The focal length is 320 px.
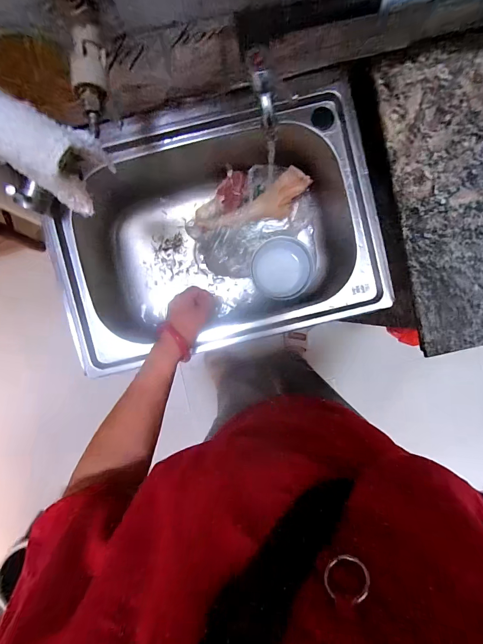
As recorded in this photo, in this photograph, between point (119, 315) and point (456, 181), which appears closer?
point (456, 181)

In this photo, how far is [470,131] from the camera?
0.52 metres

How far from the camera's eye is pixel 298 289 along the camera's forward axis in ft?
2.27

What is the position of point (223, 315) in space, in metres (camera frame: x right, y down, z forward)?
(-0.040, -0.014, 0.699)

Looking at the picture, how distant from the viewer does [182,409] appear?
1236 millimetres

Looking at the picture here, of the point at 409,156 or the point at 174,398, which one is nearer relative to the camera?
the point at 409,156

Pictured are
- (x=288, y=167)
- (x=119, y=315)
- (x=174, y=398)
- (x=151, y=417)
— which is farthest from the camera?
(x=174, y=398)

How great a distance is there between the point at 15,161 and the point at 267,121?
277 millimetres

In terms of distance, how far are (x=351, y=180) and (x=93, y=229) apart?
0.49 metres

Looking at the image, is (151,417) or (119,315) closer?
(151,417)

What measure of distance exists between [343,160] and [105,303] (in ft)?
1.73

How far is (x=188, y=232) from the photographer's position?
0.70 meters

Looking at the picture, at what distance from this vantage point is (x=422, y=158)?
51.9cm

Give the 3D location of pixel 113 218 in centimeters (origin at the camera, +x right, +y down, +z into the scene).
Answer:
(-26.0, -21.1, 65.9)

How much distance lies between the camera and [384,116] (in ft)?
1.68

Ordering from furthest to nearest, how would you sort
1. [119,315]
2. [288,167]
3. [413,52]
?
[119,315] → [288,167] → [413,52]

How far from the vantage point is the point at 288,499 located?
0.24 metres

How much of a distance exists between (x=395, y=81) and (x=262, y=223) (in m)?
0.32

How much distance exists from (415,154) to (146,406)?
0.56m

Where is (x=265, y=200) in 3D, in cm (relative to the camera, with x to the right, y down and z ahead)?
(4.8, -24.8, 65.9)

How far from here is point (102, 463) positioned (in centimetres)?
37.2

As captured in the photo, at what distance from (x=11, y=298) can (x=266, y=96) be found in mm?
1468

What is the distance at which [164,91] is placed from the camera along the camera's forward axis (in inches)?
19.55
